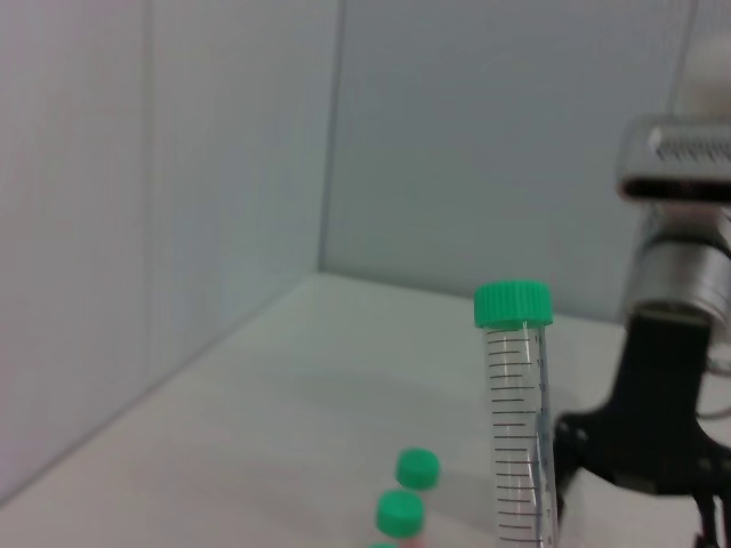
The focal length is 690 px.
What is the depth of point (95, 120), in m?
0.439
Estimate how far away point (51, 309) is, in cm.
44.5
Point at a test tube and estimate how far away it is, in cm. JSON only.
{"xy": [400, 514], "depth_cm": 29.3}
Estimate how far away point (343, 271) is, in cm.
89.8
